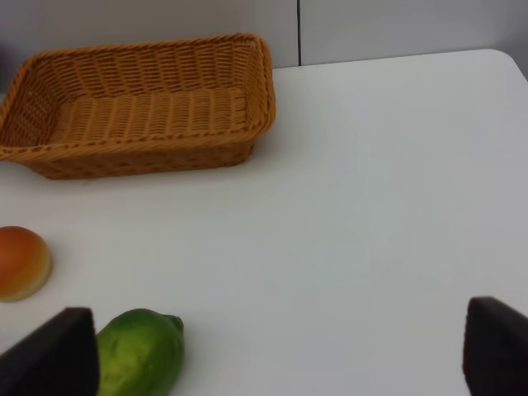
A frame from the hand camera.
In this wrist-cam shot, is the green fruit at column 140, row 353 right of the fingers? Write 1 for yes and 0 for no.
0

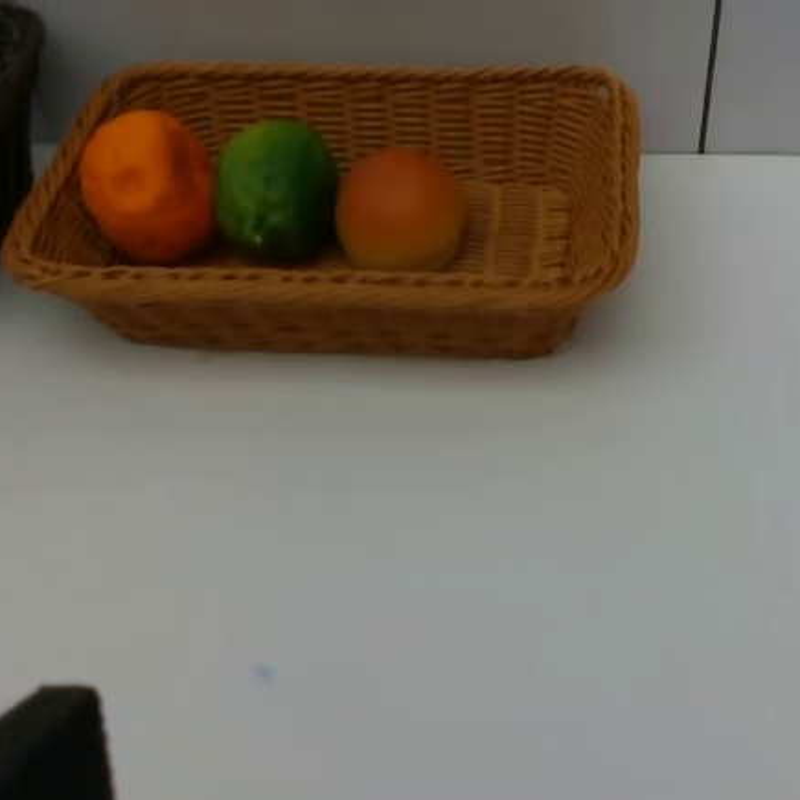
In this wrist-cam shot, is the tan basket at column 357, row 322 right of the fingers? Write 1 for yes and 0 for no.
0

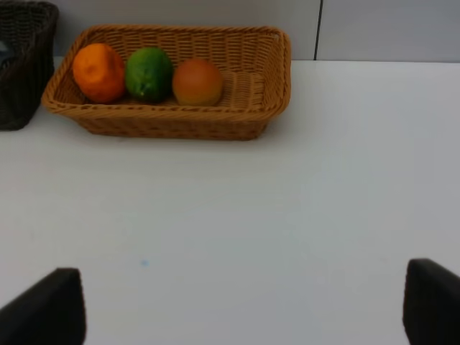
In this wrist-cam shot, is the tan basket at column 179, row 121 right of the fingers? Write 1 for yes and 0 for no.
0

